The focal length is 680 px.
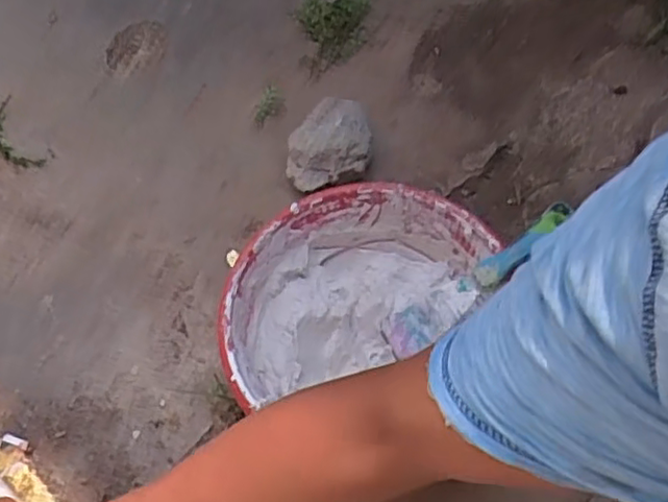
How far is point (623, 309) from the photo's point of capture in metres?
0.219

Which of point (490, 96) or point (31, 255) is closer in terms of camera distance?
point (31, 255)

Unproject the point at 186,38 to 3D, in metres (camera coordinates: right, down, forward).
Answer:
(-0.190, -0.273, 0.856)

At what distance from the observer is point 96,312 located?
2.277ft

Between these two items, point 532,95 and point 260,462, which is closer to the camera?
point 260,462

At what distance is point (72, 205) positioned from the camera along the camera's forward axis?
2.479ft

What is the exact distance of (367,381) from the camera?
37.6 centimetres

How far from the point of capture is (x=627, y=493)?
9.88 inches

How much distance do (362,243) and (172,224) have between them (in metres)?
0.212

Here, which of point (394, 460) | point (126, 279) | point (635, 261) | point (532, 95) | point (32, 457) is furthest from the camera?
point (532, 95)

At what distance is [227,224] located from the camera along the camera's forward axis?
73.4 cm

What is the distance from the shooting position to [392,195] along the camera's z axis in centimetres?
64.3

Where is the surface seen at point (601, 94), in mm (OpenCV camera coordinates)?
(316, -185, 803)

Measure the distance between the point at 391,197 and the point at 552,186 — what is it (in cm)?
20.4

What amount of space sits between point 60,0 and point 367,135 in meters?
0.497

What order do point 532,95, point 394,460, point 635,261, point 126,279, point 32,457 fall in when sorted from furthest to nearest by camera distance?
point 532,95 → point 126,279 → point 32,457 → point 394,460 → point 635,261

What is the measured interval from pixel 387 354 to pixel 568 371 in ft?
1.320

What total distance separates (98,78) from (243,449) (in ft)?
2.109

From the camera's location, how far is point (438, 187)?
761mm

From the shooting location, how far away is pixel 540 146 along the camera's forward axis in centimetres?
77.5

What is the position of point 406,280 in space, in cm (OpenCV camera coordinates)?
(6.9, 2.8, 65.0)

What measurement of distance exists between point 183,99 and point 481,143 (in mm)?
363

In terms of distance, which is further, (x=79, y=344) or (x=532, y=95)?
(x=532, y=95)
